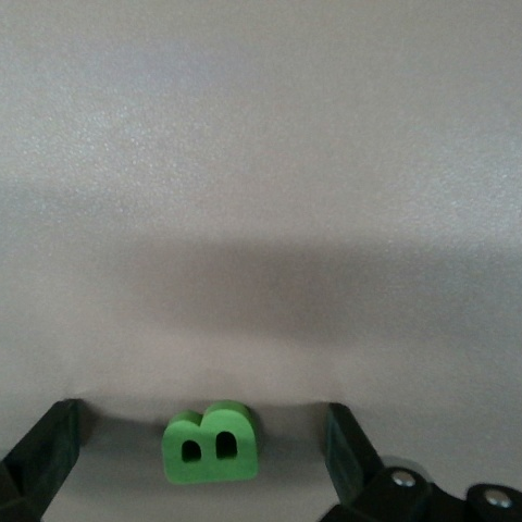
fingertip-to-chunky green foam letter distance: 1.1 inches.
